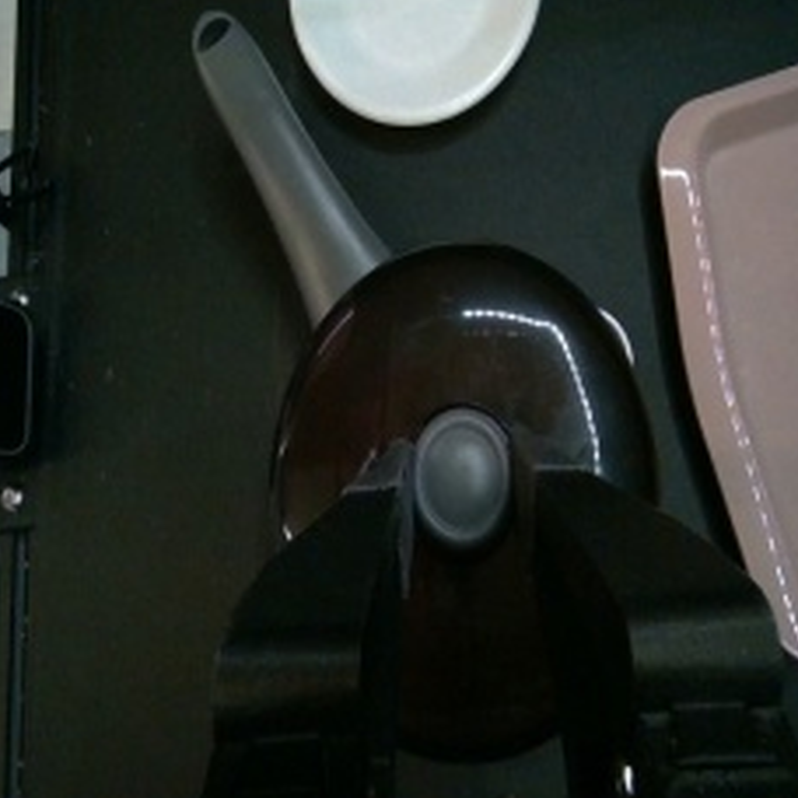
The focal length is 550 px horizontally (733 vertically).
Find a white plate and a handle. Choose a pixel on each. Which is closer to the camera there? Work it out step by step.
White plate: pixel (397, 40), depth ≈ 22.7 cm
Handle: pixel (330, 250), depth ≈ 18.5 cm
Compare the depths: 18.5 < 22.7
Closer to the camera: handle
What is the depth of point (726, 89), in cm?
21.8
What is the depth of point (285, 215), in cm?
18.9
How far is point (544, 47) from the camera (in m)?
0.227
